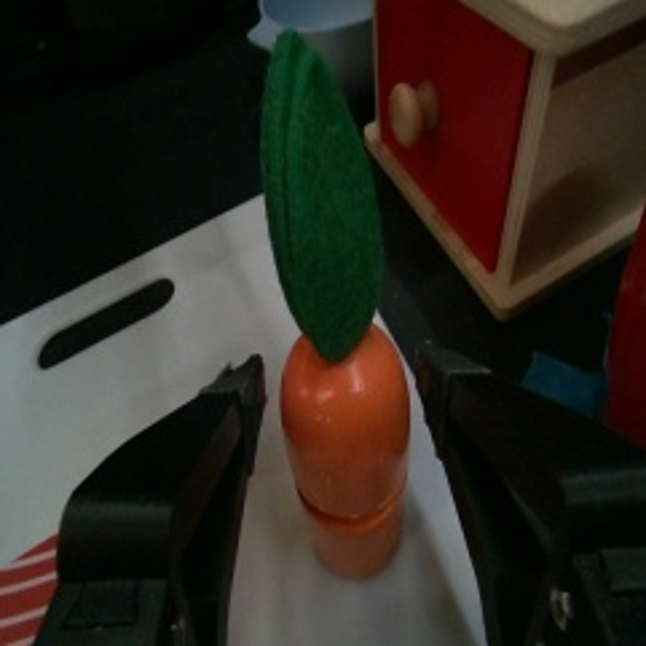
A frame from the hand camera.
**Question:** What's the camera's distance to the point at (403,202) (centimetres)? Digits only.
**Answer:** 27

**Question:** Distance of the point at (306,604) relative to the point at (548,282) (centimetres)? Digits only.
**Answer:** 16

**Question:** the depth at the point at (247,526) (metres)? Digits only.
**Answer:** 0.17

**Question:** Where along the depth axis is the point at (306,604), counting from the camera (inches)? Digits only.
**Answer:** 6

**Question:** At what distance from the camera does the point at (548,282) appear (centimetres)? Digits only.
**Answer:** 21

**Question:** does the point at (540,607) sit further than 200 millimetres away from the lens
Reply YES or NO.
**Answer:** NO

